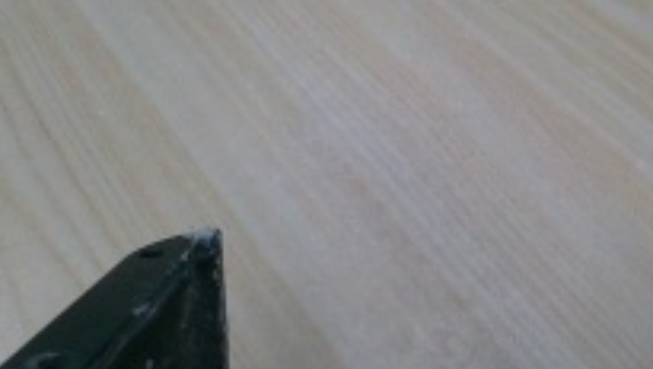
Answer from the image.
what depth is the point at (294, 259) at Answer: About 0.146 m.
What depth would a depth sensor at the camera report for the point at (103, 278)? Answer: About 0.080 m.
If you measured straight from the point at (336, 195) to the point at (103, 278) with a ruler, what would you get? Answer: About 0.080 m.
